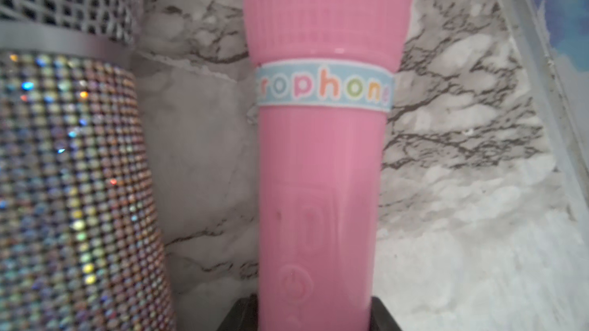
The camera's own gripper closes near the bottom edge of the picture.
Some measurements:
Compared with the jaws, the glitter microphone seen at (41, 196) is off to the left.
